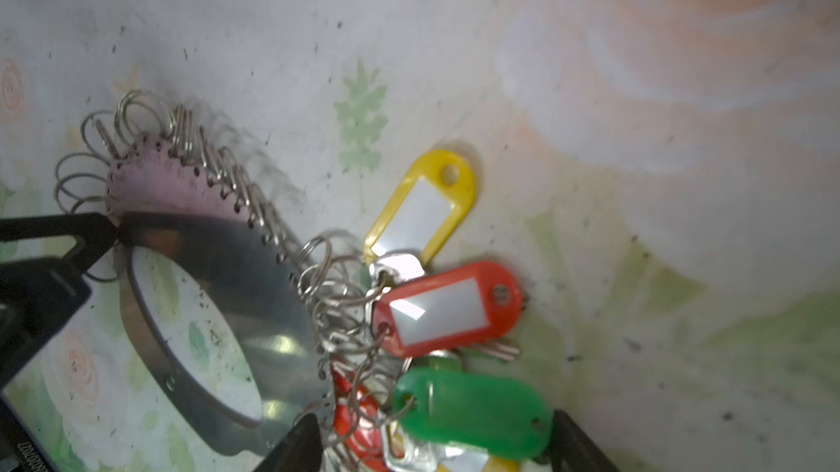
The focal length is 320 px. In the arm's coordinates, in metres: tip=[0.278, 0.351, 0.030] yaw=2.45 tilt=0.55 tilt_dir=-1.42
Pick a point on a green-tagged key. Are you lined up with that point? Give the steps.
Green-tagged key: pixel (488, 413)
Where the gripper would land: (434, 424)
Error right in the image ≈ 0.015 m
Error up in the image ≈ 0.005 m
Image right, in the arm's axes = (cos(yaw), sin(yaw)) = (cos(2.45), sin(2.45)) = (-0.770, 0.638)
Image up, in the arm's axes = (-sin(yaw), cos(yaw)) = (-0.638, -0.770)
Move = error right × image right + error up × image up = 0.015 × (-0.770, 0.638) + 0.005 × (-0.638, -0.770) = (-0.015, 0.006) m
Target = tip + move = (0.278, 0.351) + (-0.015, 0.006) = (0.263, 0.357) m
Length of the move = √((-0.015)² + 0.006²) = 0.016 m
Lined up (within 0.02 m)? 0.016 < 0.02, so yes
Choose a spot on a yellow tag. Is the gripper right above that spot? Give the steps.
Yellow tag: pixel (431, 202)
Where the gripper would land: (434, 424)
Error right in the image ≈ -0.006 m
Error up in the image ≈ 0.062 m
Image right, in the arm's axes = (cos(yaw), sin(yaw)) = (cos(2.45), sin(2.45)) = (-0.770, 0.638)
Image up, in the arm's axes = (-sin(yaw), cos(yaw)) = (-0.638, -0.770)
Move = error right × image right + error up × image up = -0.006 × (-0.770, 0.638) + 0.062 × (-0.638, -0.770) = (-0.035, -0.052) m
Target = tip + move = (0.278, 0.351) + (-0.035, -0.052) = (0.243, 0.299) m
Length of the move = √((-0.035)² + (-0.052)²) = 0.063 m
Lined up (within 0.02 m)? 0.063 ≥ 0.02, so no
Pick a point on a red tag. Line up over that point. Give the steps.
Red tag: pixel (457, 308)
Where the gripper would land: (434, 424)
Error right in the image ≈ 0.004 m
Error up in the image ≈ 0.032 m
Image right, in the arm's axes = (cos(yaw), sin(yaw)) = (cos(2.45), sin(2.45)) = (-0.770, 0.638)
Image up, in the arm's axes = (-sin(yaw), cos(yaw)) = (-0.638, -0.770)
Move = error right × image right + error up × image up = 0.004 × (-0.770, 0.638) + 0.032 × (-0.638, -0.770) = (-0.023, -0.022) m
Target = tip + move = (0.278, 0.351) + (-0.023, -0.022) = (0.255, 0.329) m
Length of the move = √((-0.023)² + (-0.022)²) = 0.032 m
Lined up to begin with (within 0.02 m)? 0.032 ≥ 0.02, so no
